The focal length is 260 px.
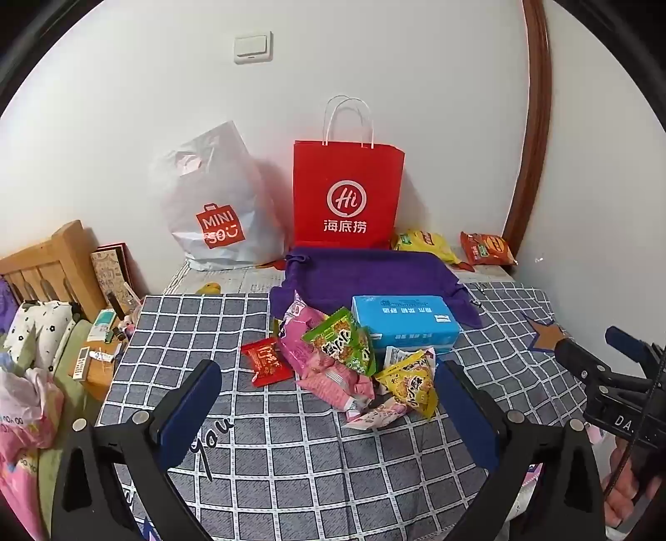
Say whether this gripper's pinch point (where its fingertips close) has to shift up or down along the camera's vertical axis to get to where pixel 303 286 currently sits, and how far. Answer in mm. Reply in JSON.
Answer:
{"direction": "up", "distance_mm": 41}

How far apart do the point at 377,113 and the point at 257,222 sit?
0.382 meters

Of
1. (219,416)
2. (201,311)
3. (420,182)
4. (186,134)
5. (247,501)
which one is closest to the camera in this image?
(247,501)

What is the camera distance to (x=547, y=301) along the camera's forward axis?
515 millimetres

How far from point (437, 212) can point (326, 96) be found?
436 millimetres

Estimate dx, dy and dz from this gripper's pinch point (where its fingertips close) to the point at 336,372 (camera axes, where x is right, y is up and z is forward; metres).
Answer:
(0.010, -0.061, 0.154)

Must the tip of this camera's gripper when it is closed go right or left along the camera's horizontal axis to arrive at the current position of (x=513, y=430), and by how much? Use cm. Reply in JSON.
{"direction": "right", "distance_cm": 5.7}

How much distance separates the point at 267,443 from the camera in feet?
0.806

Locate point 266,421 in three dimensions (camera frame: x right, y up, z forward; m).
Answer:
(-0.073, -0.154, 0.265)

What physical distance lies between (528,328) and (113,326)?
111.2 cm

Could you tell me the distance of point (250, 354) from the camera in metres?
0.331

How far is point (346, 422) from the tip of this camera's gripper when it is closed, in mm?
185

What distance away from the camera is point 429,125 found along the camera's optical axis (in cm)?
51.2

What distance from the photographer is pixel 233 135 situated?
395 mm

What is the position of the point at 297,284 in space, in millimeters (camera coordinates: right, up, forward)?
(-56, 9, 458)

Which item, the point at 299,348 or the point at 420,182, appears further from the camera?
the point at 420,182

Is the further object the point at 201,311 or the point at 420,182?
the point at 420,182

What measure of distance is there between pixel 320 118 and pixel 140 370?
612mm

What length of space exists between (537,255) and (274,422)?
824 millimetres

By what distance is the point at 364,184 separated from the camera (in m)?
0.502

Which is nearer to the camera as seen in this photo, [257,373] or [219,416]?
[219,416]

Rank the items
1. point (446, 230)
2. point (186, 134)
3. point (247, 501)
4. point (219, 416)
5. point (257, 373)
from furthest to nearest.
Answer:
point (446, 230), point (186, 134), point (257, 373), point (219, 416), point (247, 501)

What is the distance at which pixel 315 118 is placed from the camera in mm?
494

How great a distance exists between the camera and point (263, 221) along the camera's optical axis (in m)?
0.513

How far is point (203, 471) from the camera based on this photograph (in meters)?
0.205

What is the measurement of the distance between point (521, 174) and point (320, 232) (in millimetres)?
665

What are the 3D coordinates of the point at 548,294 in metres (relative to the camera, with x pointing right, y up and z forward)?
(0.648, -0.014, 0.548)
